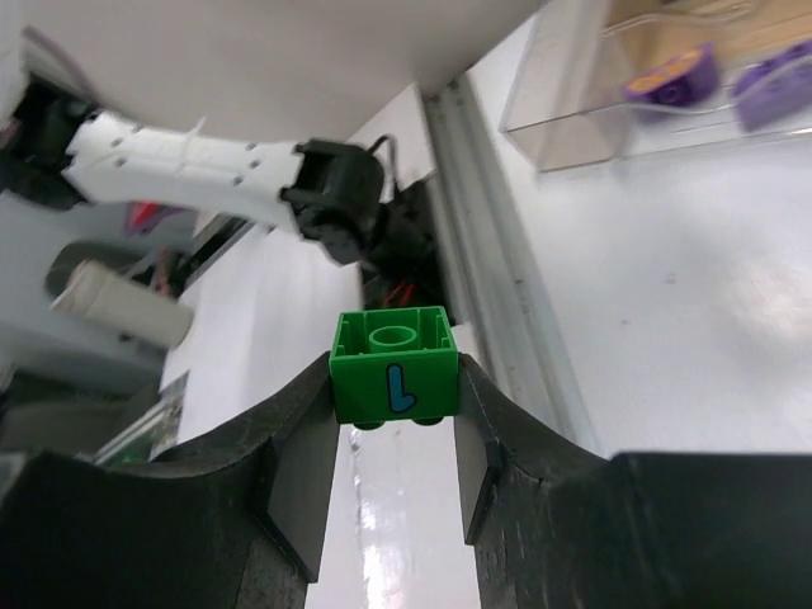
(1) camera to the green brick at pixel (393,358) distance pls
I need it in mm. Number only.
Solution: 127
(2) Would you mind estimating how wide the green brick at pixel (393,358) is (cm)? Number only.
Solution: 3.3
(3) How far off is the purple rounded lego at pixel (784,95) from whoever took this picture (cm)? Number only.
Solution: 30.8
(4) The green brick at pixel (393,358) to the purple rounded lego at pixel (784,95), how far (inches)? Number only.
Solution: 13.0
